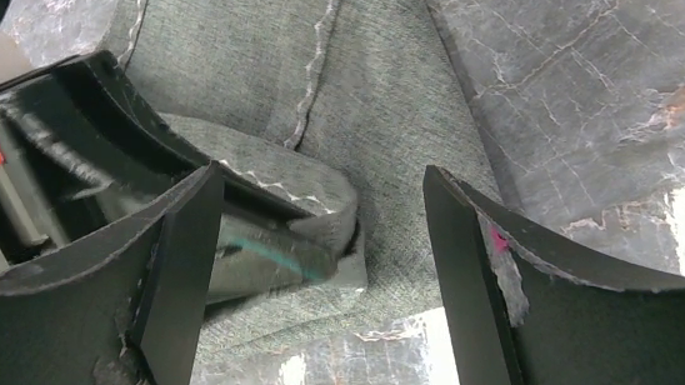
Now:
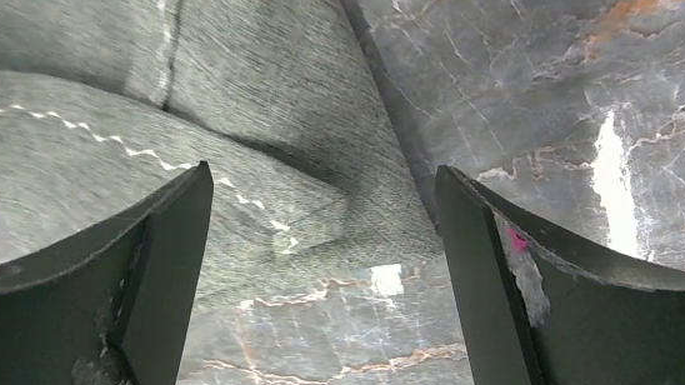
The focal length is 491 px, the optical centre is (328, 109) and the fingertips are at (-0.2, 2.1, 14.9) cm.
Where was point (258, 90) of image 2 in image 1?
[383, 135]
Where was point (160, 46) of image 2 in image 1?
[301, 100]
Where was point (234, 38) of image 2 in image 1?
[367, 92]
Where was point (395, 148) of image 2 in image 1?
[496, 192]
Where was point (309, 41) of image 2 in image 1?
[428, 99]
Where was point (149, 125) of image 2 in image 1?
[280, 162]
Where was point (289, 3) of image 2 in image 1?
[414, 68]
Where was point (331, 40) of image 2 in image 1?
[447, 99]
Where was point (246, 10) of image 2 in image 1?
[380, 71]
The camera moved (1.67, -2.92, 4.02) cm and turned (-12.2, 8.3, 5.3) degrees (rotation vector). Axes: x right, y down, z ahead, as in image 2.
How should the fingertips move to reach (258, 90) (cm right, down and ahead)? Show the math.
In image 1: (383, 135)
Lens distortion: small
With the camera's turn undone = (383, 135) rotated by (12.2, -8.3, -5.3) degrees = (309, 28)
Parallax in y = 28 − 90 = -62 px
Pixels from centre = 28 − 109 = -81 px
Depth = (focal length × move down − pixels from centre × move ahead) / parallax = (491 × (-2.92) − (-81) × 4.02) / (-62) = (-1433.72 − (-325.62)) / (-62) = -1108.1 / (-62) = 17.9 cm
Right of the camera = (x − centre x) × depth / focal length = (258 − 328) × 17.9 / 491 = -2.6 cm
Down from the camera = (y − centre y) × depth / focal length = (90 − 109) × 17.9 / 491 = -0.7 cm
Offset = (right, down, depth) − fingertips = (-2.6, -0.7, 17.9) − (-0.2, 2.1, 14.9) = (-2.4, -2.8, 3.0) cm
Between the fingers? no
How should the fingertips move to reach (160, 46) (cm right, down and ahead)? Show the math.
In image 1: (301, 100)
Lens distortion: small
With the camera's turn undone = (301, 100) rotated by (12.2, -8.3, -5.3) degrees = (221, -2)
Parallax in x = 221 − 160 = 61 px
Pixels from centre = 221 − 328 = -107 px
Depth = (focal length × move right − pixels from centre × move ahead) / parallax = (491 × 1.67 − (-107) × 4.02) / 61 = (819.97 − (-430.14)) / 61 = 1250.11 / 61 = 20.5 cm
Right of the camera = (x − centre x) × depth / focal length = (160 − 328) × 20.5 / 491 = -7.0 cm
Down from the camera = (y − centre y) × depth / focal length = (46 − 109) × 20.5 / 491 = -2.6 cm
Offset = (right, down, depth) − fingertips = (-7.0, -2.6, 20.5) − (-0.2, 2.1, 14.9) = (-6.8, -4.7, 5.6) cm
Between the fingers? no
